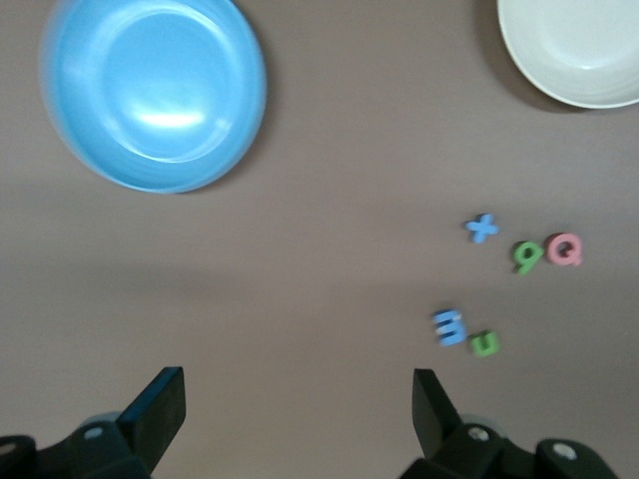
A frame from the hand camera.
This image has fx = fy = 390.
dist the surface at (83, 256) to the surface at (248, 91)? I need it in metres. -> 0.247 m
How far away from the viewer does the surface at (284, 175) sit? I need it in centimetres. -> 38.8 cm
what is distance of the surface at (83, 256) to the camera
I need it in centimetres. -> 40.8 cm
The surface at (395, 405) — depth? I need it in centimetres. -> 43.3 cm
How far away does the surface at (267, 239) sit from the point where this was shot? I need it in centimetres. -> 40.0 cm
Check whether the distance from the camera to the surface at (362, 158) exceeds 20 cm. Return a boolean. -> true
